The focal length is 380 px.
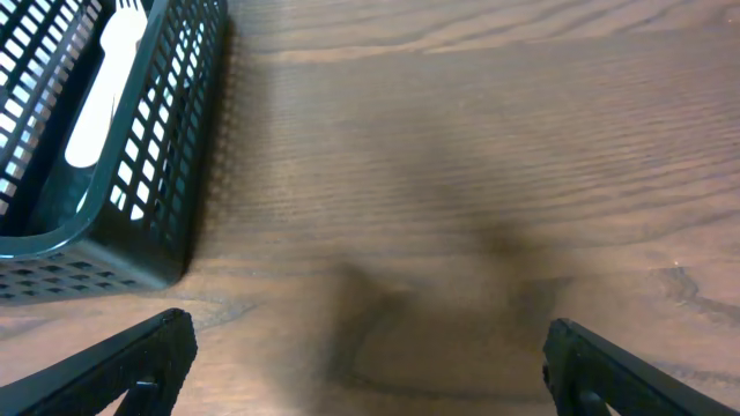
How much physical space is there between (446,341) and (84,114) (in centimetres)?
28.5

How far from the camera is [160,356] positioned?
82mm

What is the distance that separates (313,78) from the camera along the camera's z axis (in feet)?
0.902

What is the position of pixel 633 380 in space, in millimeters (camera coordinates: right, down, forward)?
(47, 31, 66)

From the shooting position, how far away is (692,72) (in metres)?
0.252

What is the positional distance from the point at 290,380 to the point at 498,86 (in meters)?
0.224

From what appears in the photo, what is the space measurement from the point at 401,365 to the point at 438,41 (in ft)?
0.767

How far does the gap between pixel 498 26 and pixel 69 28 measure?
1.083 feet

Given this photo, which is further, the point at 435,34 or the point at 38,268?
the point at 435,34

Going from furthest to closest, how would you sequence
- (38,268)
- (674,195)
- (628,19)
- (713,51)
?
(628,19)
(713,51)
(674,195)
(38,268)

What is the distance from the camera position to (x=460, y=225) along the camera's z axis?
0.206 m

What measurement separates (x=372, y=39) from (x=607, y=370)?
0.910 feet

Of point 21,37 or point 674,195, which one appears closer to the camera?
point 674,195

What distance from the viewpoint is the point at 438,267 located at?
0.640ft

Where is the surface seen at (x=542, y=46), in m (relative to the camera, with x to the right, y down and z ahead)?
(0.130, -0.118, 0.275)

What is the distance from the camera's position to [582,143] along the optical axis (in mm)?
228

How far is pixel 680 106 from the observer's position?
23.8 centimetres

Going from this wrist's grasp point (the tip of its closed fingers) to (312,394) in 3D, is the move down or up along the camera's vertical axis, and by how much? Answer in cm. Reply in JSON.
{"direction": "down", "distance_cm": 5.0}

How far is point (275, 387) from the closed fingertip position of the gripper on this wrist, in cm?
10.0

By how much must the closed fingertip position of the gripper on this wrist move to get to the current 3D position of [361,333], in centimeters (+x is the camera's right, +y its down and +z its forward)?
(-0.2, 2.6, 8.6)

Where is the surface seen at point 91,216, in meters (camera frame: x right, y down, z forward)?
(-0.101, 0.004, 0.136)

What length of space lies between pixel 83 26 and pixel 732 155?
46.2 cm

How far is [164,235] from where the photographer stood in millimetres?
186

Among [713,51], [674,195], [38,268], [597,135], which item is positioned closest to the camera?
[38,268]

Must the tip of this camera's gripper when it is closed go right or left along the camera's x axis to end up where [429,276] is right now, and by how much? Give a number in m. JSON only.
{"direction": "right", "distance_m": 0.033}

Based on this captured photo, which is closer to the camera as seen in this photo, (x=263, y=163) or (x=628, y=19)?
(x=263, y=163)

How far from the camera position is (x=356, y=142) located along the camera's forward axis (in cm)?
24.1
